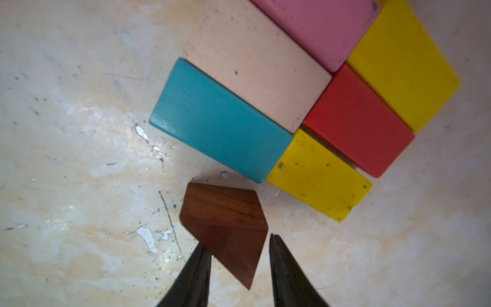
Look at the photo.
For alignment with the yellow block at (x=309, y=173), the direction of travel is right.
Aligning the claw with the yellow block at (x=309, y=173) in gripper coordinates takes 38 millimetres right and 34 millimetres up.
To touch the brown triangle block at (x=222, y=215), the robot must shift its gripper 9 millimetres left, 22 millimetres up and 0 millimetres back.
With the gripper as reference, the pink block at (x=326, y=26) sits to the right.
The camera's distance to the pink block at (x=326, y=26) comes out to 71 millimetres.
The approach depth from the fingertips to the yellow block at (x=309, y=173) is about 16 millimetres.
